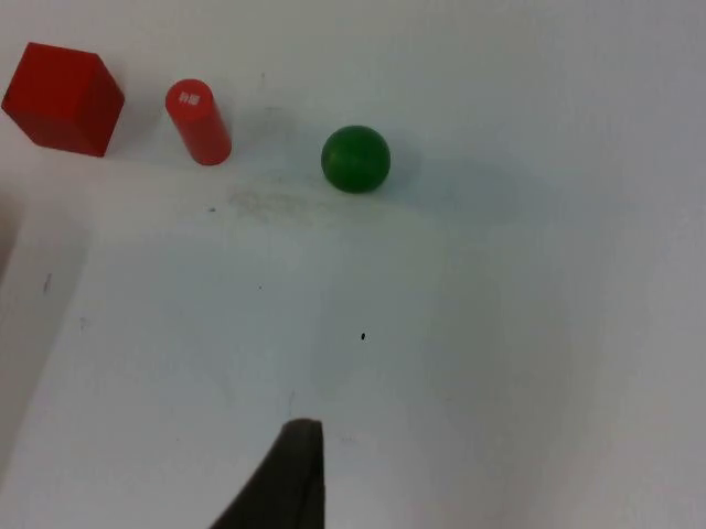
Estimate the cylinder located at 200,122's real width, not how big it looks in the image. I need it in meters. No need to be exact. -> Best guess: 0.03 meters.
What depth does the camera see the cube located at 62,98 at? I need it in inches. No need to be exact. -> It's 16 inches away.
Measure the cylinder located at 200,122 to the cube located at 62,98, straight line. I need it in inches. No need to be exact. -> Straight line: 3 inches.
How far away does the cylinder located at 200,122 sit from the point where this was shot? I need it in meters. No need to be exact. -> It's 0.40 meters away.
